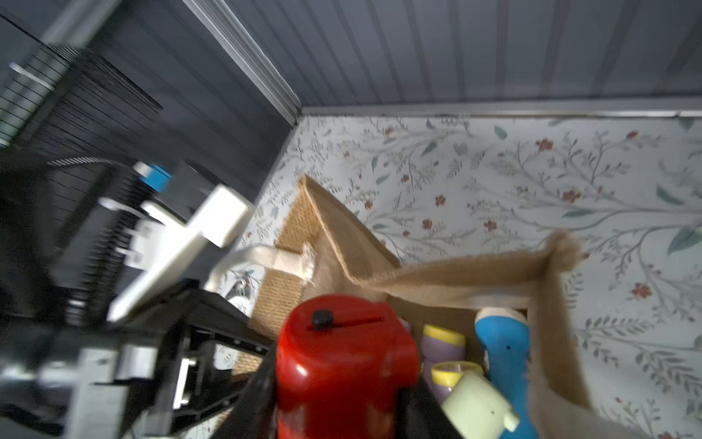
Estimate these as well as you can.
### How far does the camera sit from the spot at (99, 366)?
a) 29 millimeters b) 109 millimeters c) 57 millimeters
b

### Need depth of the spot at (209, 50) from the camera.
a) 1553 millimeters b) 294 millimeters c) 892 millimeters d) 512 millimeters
d

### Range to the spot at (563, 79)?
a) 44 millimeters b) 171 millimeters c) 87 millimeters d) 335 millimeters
d

